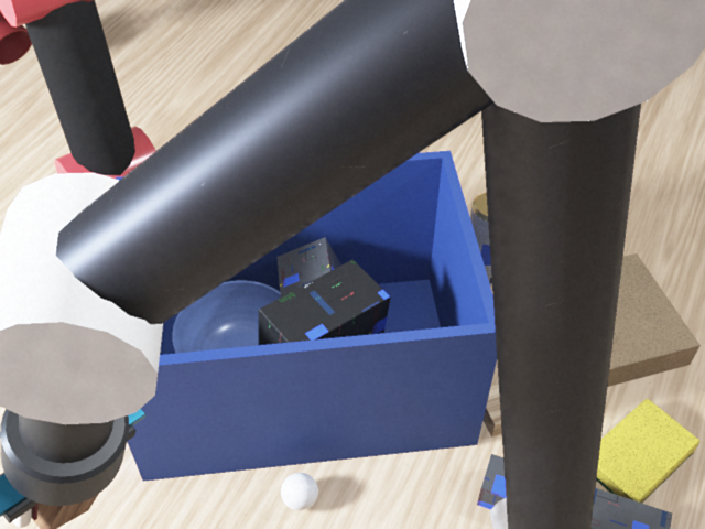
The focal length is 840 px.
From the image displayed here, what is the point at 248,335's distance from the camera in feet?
3.489

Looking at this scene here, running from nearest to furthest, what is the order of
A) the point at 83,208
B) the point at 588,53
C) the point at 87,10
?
the point at 588,53 → the point at 83,208 → the point at 87,10

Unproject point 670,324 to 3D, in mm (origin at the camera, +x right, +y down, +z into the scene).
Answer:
(388, 73, 1032)

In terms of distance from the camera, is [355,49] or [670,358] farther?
[670,358]

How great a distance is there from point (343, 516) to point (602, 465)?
0.289 m

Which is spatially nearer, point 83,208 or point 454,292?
point 83,208

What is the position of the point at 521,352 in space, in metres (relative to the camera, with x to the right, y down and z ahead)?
(0.097, 0.050, 0.482)

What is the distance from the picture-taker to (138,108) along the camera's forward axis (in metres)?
1.368

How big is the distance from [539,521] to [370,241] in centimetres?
48.4

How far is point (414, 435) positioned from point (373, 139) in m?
0.647

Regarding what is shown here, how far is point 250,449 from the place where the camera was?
36.04 inches

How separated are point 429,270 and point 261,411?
35.0 cm

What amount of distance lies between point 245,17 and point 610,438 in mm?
1002

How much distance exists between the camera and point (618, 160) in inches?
14.55

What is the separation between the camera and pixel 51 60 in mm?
922

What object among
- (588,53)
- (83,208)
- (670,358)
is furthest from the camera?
(670,358)

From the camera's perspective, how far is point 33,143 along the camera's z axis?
1.311 meters

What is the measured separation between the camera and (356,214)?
1.018 m

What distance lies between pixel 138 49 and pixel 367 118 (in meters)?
1.245

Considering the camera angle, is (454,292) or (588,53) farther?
(454,292)

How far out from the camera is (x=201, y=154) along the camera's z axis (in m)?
0.364

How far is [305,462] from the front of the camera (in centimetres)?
95.3

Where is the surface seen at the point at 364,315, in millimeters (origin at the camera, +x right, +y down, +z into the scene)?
(12, 55, 899)
